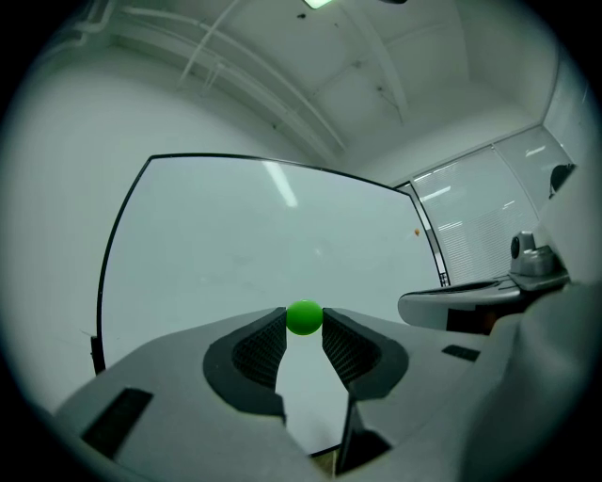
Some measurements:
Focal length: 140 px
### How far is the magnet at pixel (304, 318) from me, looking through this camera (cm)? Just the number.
9.7

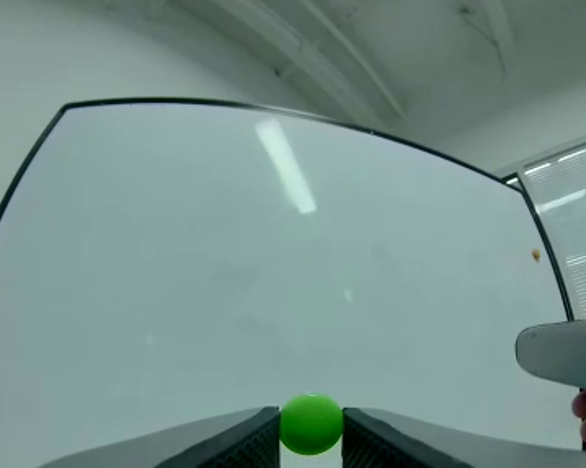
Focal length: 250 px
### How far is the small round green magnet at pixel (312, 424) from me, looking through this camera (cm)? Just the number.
8.1

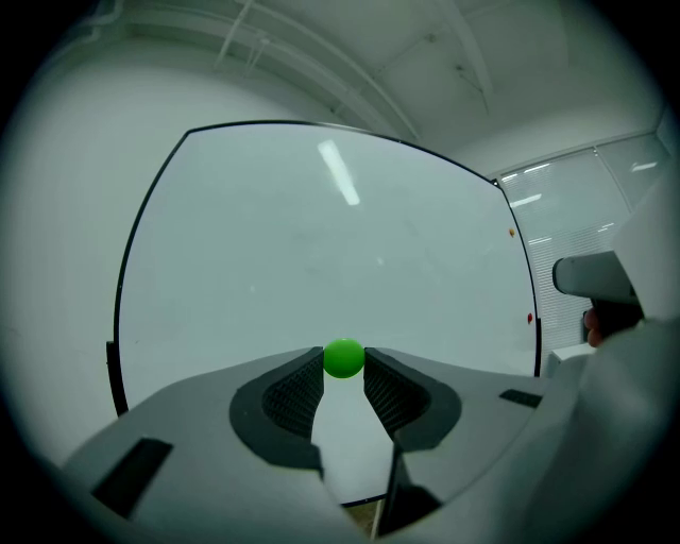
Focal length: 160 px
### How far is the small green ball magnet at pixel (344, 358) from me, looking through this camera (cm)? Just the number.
9.6

